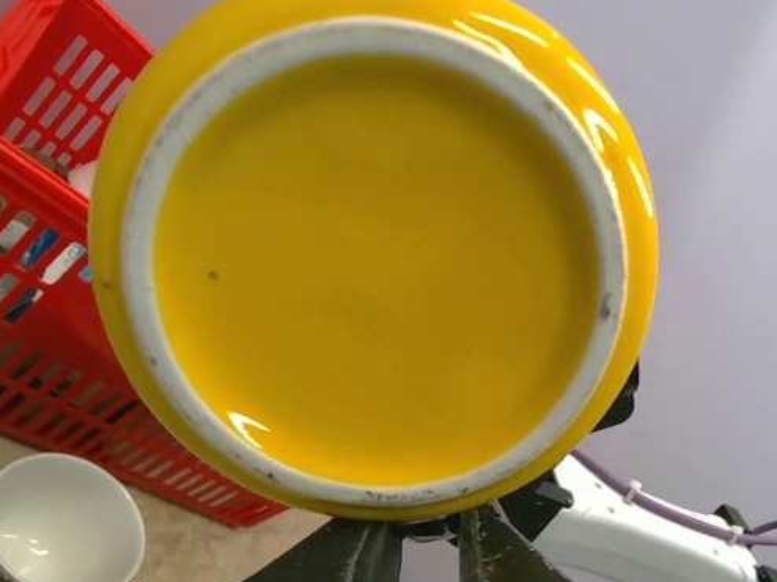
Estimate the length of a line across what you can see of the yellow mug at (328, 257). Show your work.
Physical size ≈ 7.9 cm
Endpoints: (92, 257), (656, 257)
Apparent size = 656 − 92 = 564 px
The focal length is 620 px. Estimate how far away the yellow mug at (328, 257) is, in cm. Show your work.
Distance from the camera = focal length × physical size ÷ apparent size = 620 × 7.9 ÷ 564 = 8.7 cm
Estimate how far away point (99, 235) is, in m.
0.082
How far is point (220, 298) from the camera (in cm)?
8.6
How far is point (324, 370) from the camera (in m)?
0.090
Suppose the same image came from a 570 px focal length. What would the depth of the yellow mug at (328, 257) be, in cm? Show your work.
Distance from the camera = focal length × physical size ÷ apparent size = 570 × 7.9 ÷ 564 = 8.0 cm
